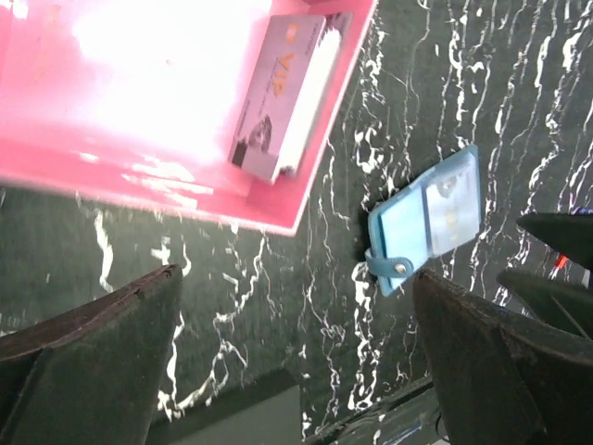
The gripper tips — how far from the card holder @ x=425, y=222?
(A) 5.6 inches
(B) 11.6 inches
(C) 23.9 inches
B
